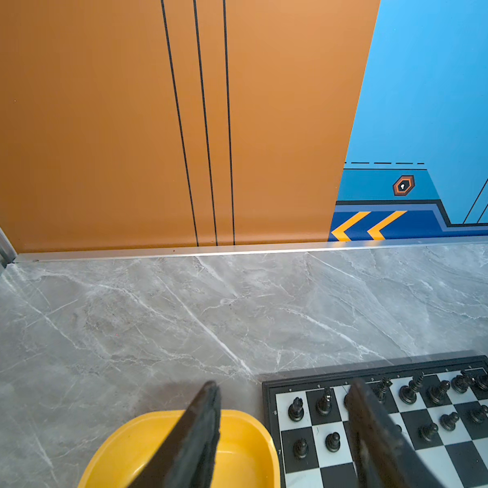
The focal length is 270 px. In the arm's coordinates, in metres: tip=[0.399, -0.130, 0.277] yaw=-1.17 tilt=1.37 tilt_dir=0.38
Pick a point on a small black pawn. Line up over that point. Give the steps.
Small black pawn: at (333, 439)
Spot straight below the gripper: below the image
Error right in the image ≈ 0.079 m
Error up in the image ≈ 0.060 m
Image right, in the arm's axes = (cos(yaw), sin(yaw)) = (cos(-1.17), sin(-1.17)) = (0.390, -0.921)
Image up, in the arm's axes = (-sin(yaw), cos(yaw)) = (0.921, 0.390)
Move = error right × image right + error up × image up = 0.079 × (0.390, -0.921) + 0.060 × (0.921, 0.390) = (0.086, -0.049) m
New position = tip + move = (0.399, -0.130) + (0.086, -0.049) = (0.485, -0.179) m
Length of the move = √(0.086² + (-0.049)²) = 0.099 m
Lined up before moving (within 0.02 m)? 0.099 ≥ 0.02, so no
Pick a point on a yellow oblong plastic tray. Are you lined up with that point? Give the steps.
Yellow oblong plastic tray: at (247, 458)
Spot straight below the gripper: below the image
Error right in the image ≈ -0.010 m
Error up in the image ≈ 0.050 m
Image right, in the arm's axes = (cos(yaw), sin(yaw)) = (cos(-1.17), sin(-1.17)) = (0.390, -0.921)
Image up, in the arm's axes = (-sin(yaw), cos(yaw)) = (0.921, 0.390)
Move = error right × image right + error up × image up = -0.010 × (0.390, -0.921) + 0.050 × (0.921, 0.390) = (0.042, 0.029) m
New position = tip + move = (0.399, -0.130) + (0.042, 0.029) = (0.441, -0.101) m
Length of the move = √(0.042² + 0.029²) = 0.051 m
Lined up (within 0.02 m)? 0.051 ≥ 0.02, so no
